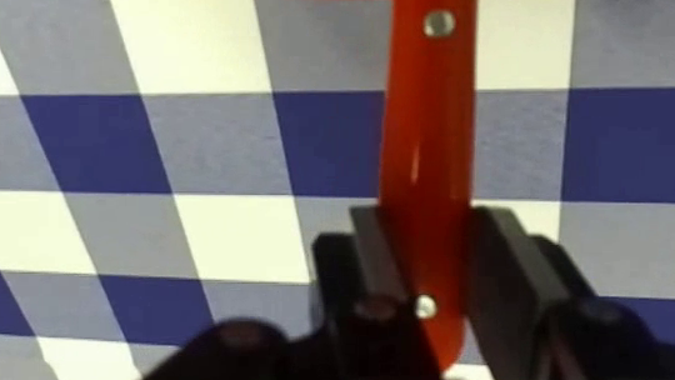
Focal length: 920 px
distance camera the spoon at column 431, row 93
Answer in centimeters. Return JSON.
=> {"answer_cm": 15.9}
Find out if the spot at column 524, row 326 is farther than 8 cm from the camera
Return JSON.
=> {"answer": true}
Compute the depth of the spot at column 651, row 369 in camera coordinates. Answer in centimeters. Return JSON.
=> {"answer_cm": 12.0}
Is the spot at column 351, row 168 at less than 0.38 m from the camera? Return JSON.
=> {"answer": true}
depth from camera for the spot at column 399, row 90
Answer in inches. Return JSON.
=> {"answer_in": 6.4}
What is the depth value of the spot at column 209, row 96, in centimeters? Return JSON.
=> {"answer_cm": 27.3}
